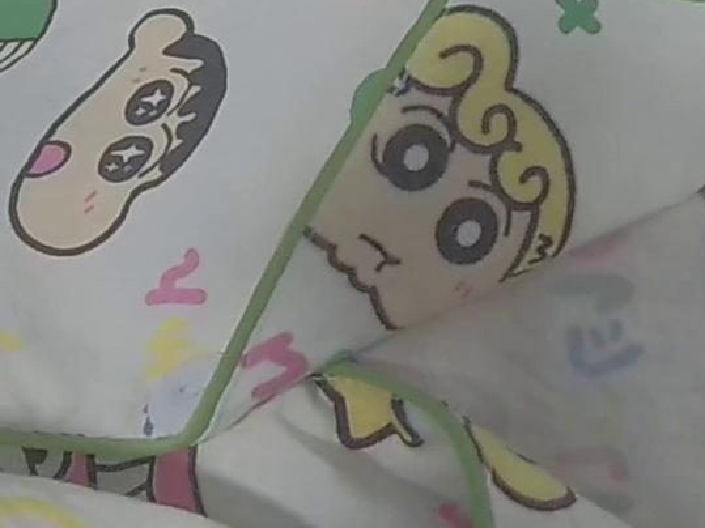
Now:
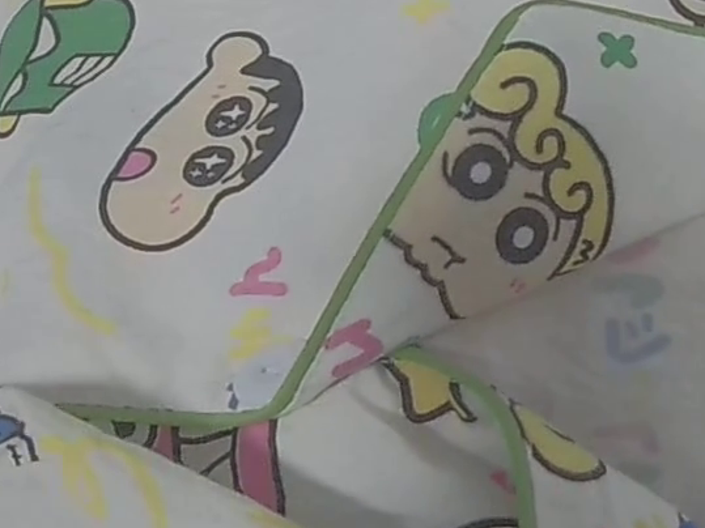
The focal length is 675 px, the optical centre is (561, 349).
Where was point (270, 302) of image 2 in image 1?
[187, 311]
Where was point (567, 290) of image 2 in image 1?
[522, 294]
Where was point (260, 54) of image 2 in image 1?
[185, 32]
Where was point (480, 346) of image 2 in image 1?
[424, 360]
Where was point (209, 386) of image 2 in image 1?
[124, 408]
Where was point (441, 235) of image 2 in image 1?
[371, 232]
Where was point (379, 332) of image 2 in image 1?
[303, 347]
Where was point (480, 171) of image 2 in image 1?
[416, 156]
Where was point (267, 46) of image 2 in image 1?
[192, 23]
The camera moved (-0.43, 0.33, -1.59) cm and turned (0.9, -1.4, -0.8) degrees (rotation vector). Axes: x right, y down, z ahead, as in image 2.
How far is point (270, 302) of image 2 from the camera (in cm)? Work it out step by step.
Same point in image 1: (187, 311)
Lens distortion: too large to triangulate
Estimated depth ≈ 11.8 cm
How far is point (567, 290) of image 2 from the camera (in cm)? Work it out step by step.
Same point in image 1: (522, 294)
Lens distortion: small
With the camera's turn undone = (522, 294) rotated by (-0.9, 1.4, 0.8) degrees = (539, 304)
Shift in x = 539 − 567 = -28 px
Pixels from centre = 539 − 561 = -22 px
Depth = (focal length × move right − pixels from centre × move ahead) / shift = (675 × (-0.43) − (-22) × (-1.59)) / (-28) = (-290.25 − 34.98) / (-28) = -325.23 / (-28) = 11.6 cm
